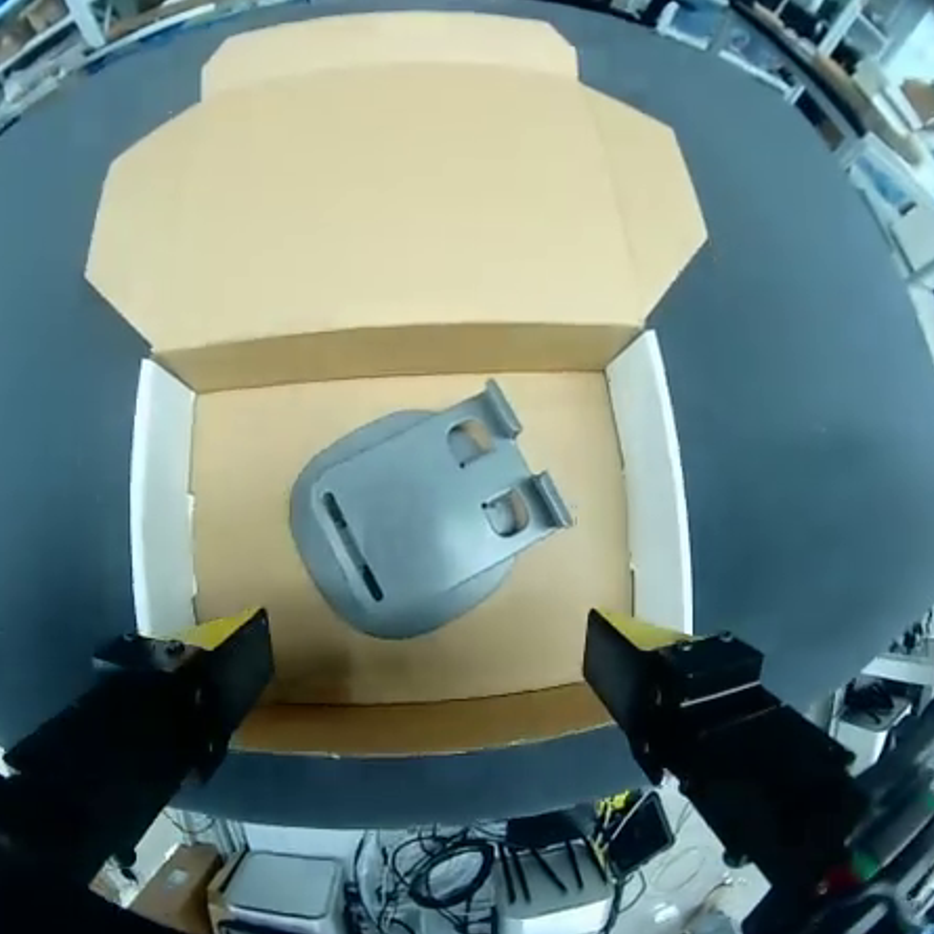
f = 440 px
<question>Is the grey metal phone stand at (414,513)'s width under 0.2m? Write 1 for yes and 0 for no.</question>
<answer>1</answer>
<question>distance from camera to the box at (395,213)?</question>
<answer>around 15.6cm</answer>
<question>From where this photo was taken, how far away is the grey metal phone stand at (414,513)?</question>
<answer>around 17.6cm</answer>
